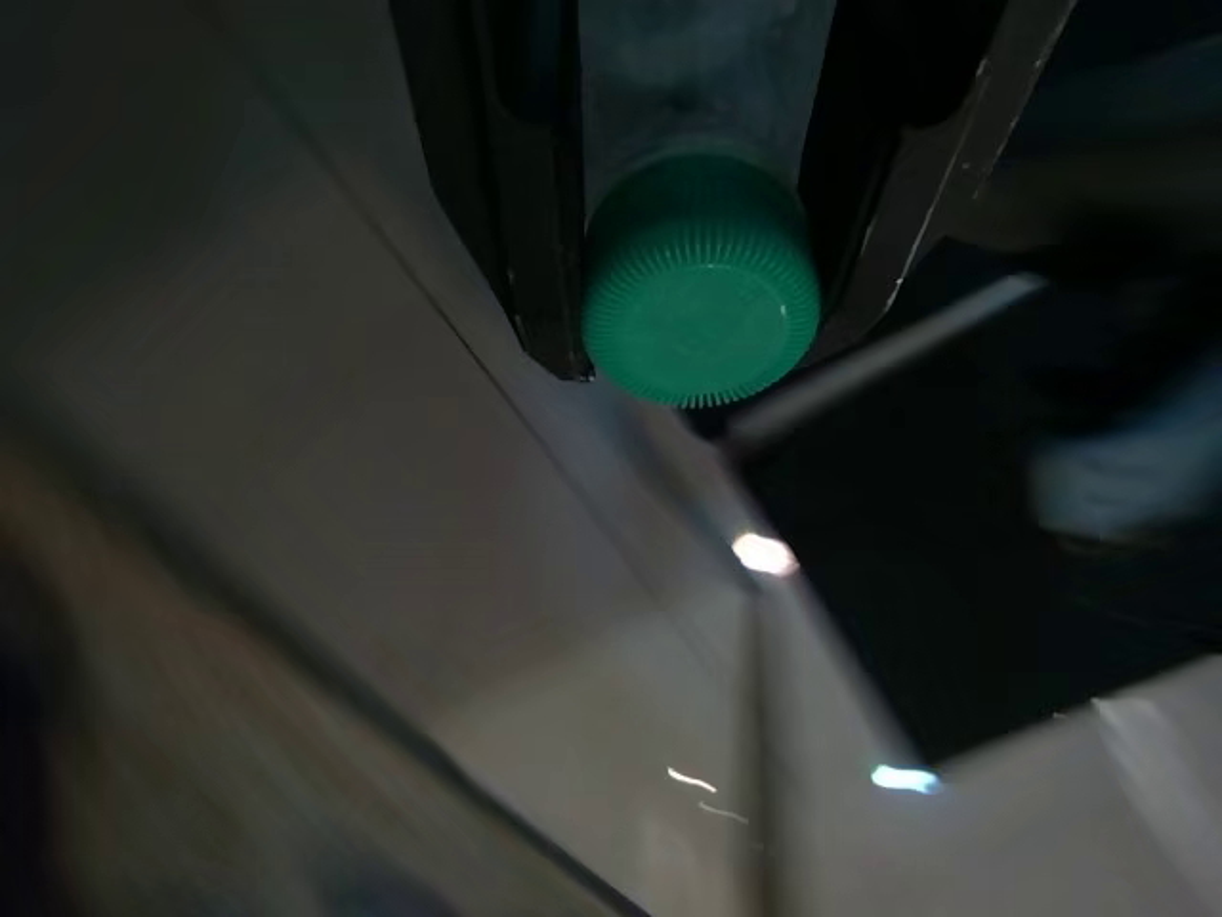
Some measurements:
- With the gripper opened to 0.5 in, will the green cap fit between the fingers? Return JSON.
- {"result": false}
